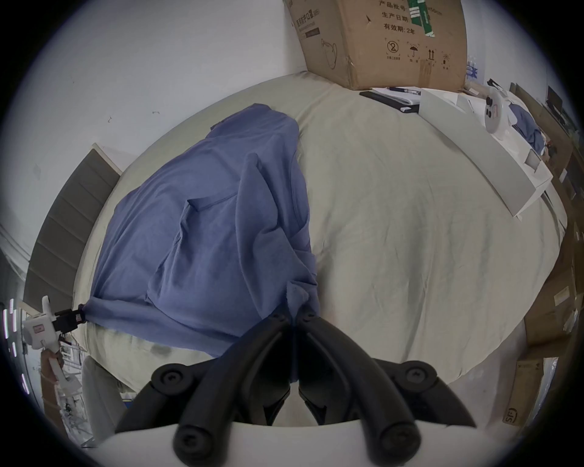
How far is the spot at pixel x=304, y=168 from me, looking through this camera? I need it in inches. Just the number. 8.7
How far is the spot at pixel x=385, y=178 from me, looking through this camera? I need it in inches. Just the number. 7.1
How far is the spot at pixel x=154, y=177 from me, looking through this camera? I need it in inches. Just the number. 14.4
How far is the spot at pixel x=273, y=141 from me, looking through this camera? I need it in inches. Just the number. 9.3
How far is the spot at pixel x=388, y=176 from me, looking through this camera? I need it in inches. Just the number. 7.1
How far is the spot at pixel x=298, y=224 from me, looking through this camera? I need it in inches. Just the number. 6.8
